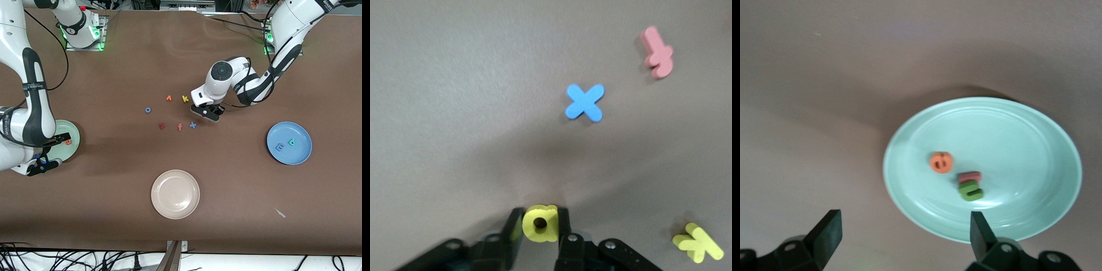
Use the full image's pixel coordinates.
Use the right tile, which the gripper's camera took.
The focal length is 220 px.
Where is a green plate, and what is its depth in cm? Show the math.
Pixel: (1034, 164)
Opposite edges: (884, 174), (1081, 165)
Size in the image = √((1081 - 884)² + (174 - 165)²) = 197 px
True size ≈ 19.3 cm
Distance = focal length · true size / size in the image = 220 · 19.3 / 197 = 21.6 cm
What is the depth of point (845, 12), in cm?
19.3
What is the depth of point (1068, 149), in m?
0.193
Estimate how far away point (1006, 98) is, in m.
0.205
